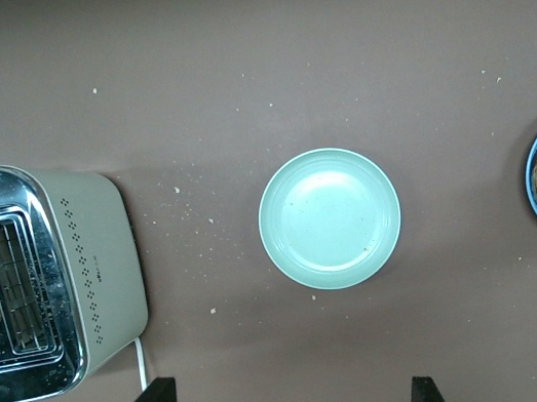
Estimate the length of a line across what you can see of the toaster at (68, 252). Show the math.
Real size ≈ 24.4 cm
Edges: (68, 172), (68, 390)
Size in the image = 390 - 172 = 218 px
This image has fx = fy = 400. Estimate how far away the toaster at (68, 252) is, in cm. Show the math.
Depth = focal length × real size / size in the image = 400 × 24.4 / 218 = 44.8 cm
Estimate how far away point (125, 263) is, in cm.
53.2
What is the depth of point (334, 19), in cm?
55.0
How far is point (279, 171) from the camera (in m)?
0.549
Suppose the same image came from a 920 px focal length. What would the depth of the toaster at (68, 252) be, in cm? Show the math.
Depth = focal length × real size / size in the image = 920 × 24.4 / 218 = 103.0 cm
